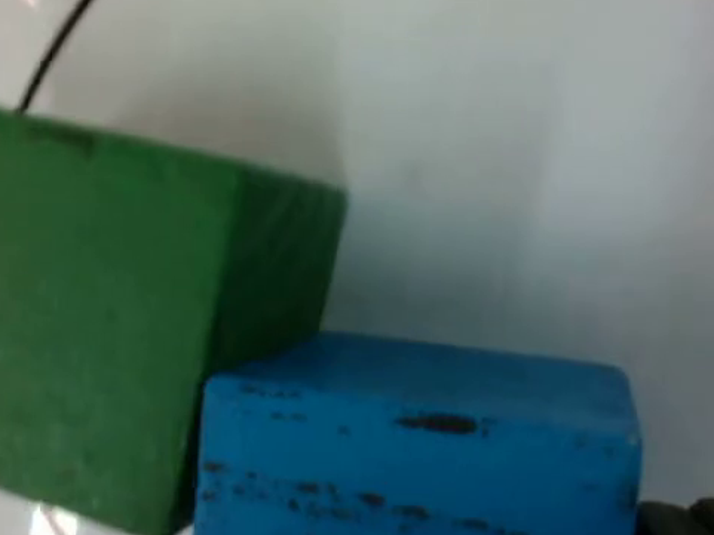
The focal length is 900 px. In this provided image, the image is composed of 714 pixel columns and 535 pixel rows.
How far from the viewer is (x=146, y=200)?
0.384 feet

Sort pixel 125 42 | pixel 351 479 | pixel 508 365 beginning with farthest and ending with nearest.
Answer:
1. pixel 125 42
2. pixel 508 365
3. pixel 351 479

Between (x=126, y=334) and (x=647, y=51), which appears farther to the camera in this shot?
(x=647, y=51)

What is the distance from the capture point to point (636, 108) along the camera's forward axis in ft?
0.481

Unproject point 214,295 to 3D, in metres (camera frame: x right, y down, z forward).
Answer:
(-0.018, 0.004, 0.114)

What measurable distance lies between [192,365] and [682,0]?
0.308 ft

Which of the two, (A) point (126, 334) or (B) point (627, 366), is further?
(B) point (627, 366)

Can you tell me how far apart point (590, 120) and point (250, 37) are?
6.1cm

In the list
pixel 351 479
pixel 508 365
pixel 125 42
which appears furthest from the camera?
pixel 125 42

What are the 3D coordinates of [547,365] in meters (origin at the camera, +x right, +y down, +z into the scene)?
(0.030, 0.015, 0.143)

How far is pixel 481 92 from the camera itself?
0.153 metres

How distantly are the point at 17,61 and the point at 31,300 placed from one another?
74 millimetres

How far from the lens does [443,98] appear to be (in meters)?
0.155

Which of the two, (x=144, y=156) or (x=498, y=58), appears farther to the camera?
(x=498, y=58)

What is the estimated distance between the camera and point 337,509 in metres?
0.106

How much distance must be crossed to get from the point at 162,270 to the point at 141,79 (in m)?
0.065

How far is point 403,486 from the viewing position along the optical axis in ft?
0.343

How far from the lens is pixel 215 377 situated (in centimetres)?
11.2

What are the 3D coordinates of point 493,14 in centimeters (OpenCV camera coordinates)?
(2.2, -4.1, 15.2)

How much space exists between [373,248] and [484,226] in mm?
20

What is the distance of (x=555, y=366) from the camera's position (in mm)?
142

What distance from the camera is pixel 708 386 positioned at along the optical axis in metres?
0.144

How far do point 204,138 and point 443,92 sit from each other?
0.044 metres
